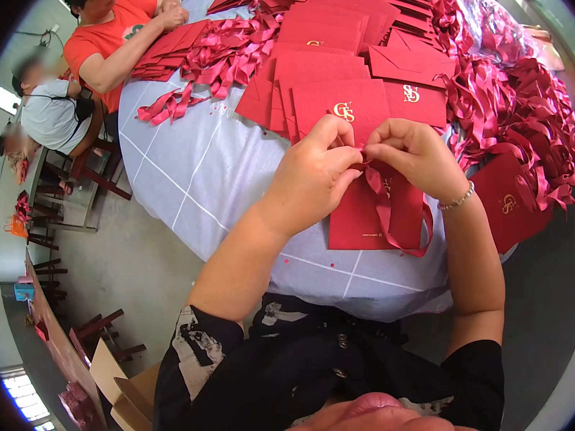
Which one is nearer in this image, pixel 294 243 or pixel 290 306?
pixel 294 243

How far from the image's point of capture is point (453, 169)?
181mm

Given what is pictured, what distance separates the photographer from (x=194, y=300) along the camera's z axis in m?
0.274

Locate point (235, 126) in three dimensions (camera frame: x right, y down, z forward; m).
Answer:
(-0.089, -0.150, 0.349)

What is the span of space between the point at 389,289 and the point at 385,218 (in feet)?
0.354

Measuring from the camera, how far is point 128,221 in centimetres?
139.5

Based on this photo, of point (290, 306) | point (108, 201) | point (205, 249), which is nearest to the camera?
point (205, 249)

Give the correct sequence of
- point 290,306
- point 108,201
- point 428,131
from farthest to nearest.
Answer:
point 108,201 → point 290,306 → point 428,131

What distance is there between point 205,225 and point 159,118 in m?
0.266

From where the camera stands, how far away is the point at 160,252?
50.47 inches

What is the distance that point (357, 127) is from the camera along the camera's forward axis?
29.1 centimetres

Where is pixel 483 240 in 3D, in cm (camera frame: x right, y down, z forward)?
(22.7, 3.0, 18.1)

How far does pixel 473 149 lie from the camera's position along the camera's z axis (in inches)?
11.05

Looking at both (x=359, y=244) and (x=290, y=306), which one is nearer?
(x=359, y=244)

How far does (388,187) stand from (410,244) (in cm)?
9.3

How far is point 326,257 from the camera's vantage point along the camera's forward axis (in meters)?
0.306

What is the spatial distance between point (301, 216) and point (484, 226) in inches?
8.55

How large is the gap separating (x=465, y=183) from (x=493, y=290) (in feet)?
0.511

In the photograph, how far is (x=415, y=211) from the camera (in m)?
0.282

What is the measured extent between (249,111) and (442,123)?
332 mm

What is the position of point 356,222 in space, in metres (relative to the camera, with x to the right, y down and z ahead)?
(0.096, 0.010, 0.299)

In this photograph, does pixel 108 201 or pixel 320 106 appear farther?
pixel 108 201

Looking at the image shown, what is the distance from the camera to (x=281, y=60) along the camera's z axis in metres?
0.290
